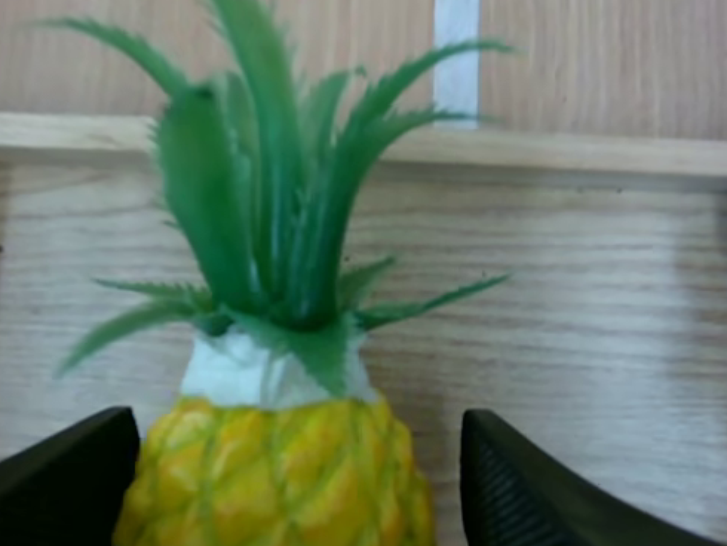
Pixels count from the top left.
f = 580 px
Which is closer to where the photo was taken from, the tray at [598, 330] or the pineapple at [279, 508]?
The pineapple
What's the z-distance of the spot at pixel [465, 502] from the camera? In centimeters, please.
11.3 cm
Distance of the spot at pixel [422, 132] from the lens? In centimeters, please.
13.0 cm
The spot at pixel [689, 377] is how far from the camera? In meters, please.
0.135 m
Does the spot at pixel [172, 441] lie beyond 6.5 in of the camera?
No
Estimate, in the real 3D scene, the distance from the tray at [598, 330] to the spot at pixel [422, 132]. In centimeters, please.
6.3 cm
